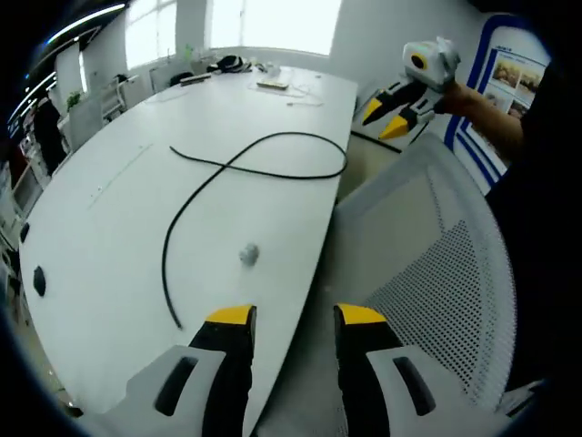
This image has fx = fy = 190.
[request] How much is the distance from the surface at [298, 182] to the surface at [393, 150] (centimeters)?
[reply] 233.2 cm
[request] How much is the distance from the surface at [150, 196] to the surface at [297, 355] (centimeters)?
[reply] 41.6 cm
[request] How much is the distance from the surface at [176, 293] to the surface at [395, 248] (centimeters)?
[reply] 31.8 cm
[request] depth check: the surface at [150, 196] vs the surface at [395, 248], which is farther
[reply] The surface at [150, 196]
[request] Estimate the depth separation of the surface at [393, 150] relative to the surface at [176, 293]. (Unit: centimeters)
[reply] 193.7 cm
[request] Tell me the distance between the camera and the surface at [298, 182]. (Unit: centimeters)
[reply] 41.1 cm
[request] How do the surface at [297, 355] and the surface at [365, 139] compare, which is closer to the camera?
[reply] The surface at [297, 355]
